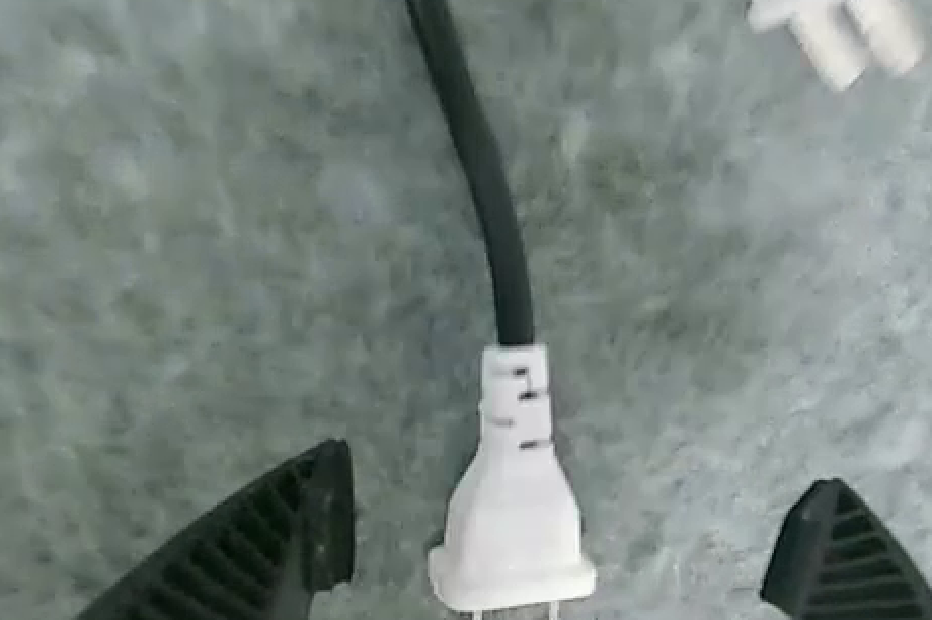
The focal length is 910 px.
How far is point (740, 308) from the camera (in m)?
0.157
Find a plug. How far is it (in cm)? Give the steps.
Pixel: (507, 554)
Edges: (446, 523), (573, 496)
Apparent size = √((573 - 446)² + (523 - 496)²) = 130 px
Real size ≈ 2.0 cm
Distance = focal length × real size / apparent size = 910 × 2.0 / 130 = 14.0 cm
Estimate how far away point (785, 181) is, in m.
0.156
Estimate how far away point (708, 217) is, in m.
0.154
